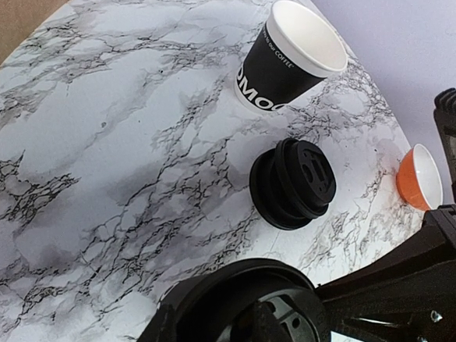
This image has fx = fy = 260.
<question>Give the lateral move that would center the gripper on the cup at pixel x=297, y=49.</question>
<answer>2.7 in right</answer>
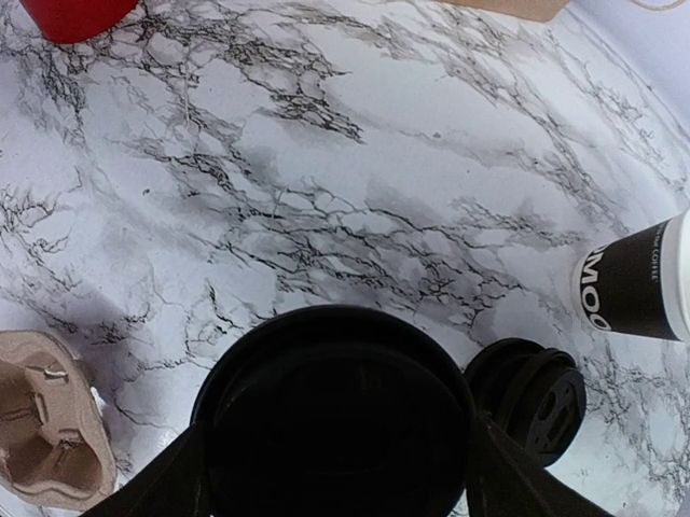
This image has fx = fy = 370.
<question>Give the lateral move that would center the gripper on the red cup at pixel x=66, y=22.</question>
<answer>8.2 in left</answer>
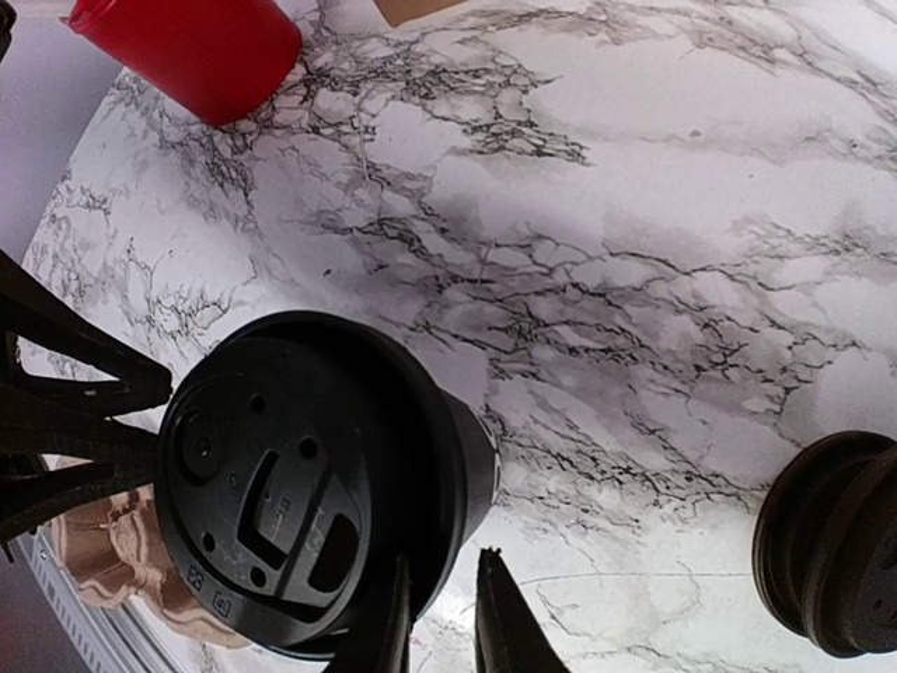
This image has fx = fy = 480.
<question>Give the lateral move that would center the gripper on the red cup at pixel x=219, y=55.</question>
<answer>5.6 in left</answer>
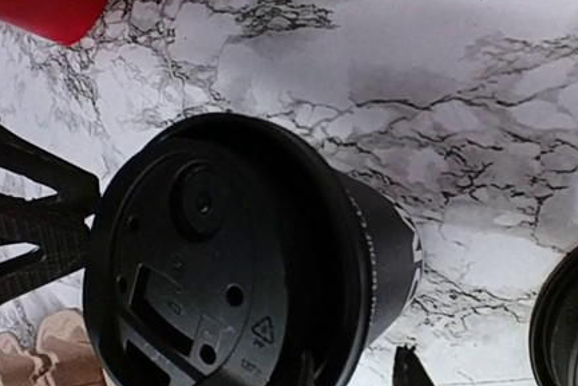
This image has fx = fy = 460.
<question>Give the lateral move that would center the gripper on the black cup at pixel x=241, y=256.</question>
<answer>0.9 in left</answer>
